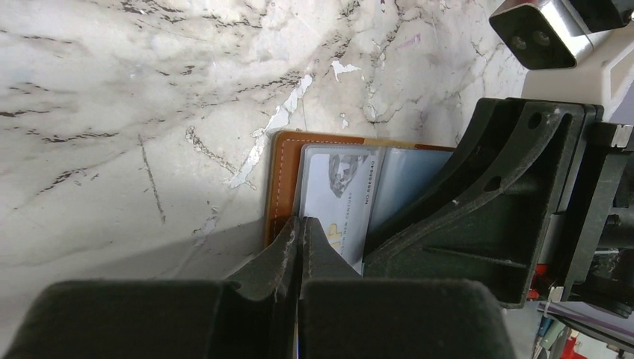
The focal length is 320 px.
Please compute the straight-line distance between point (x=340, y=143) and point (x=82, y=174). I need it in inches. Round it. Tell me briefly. Roughly 4 in.
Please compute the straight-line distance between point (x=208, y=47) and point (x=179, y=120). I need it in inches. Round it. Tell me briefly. Roughly 1 in.
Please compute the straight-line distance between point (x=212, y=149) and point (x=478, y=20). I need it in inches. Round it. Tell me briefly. Roughly 9 in.
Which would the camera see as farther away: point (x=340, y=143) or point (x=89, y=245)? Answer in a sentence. It would be point (x=340, y=143).
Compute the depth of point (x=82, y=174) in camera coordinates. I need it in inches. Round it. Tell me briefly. Maybe 4 in.
